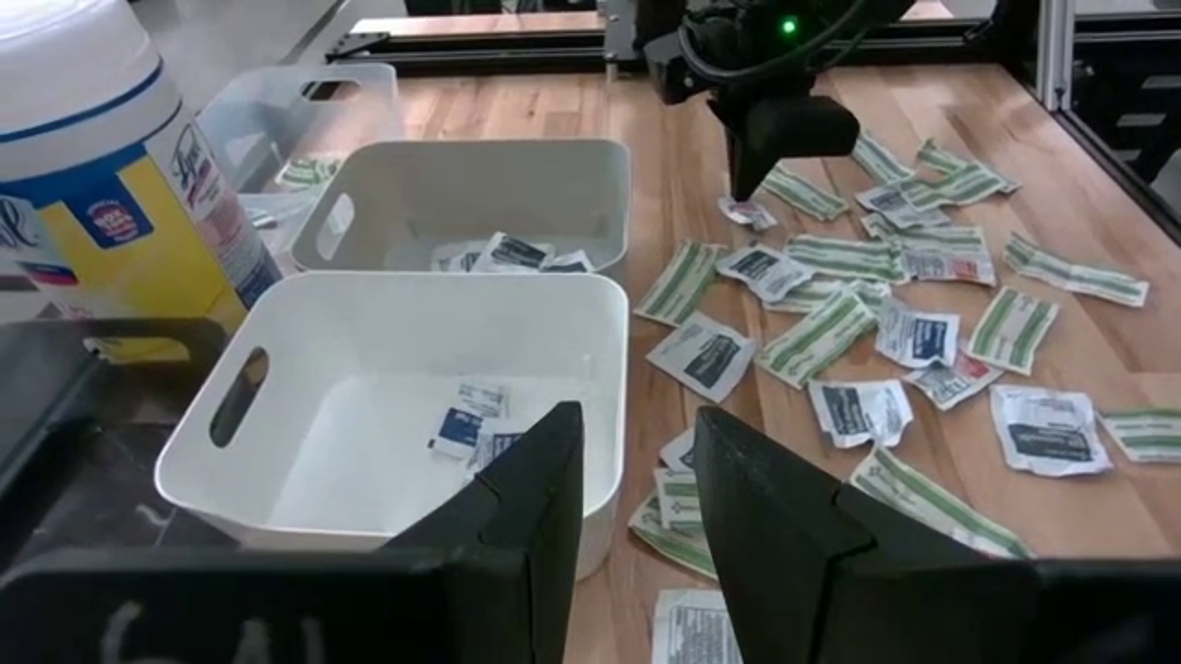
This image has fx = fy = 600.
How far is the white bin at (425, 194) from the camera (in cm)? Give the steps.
Physical span ~ 20.4 cm
Opposite edges: (322, 199), (628, 212)
Span in pixels = sqrt((628 - 322)**2 + (212 - 199)**2) = 306 px
Depth = focal length * physical span / span in pixels = 600 * 20.4 / 306 = 40.0 cm
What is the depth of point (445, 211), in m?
0.452
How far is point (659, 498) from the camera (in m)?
0.301
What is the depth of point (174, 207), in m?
0.291
